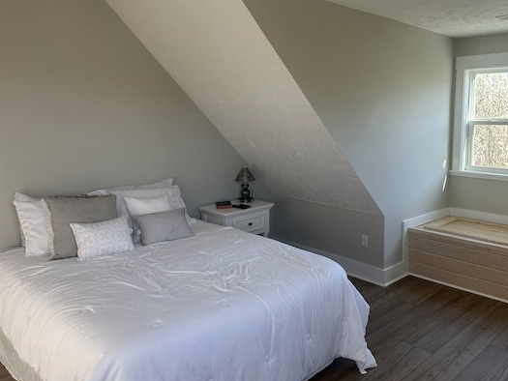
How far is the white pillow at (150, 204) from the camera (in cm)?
326.2
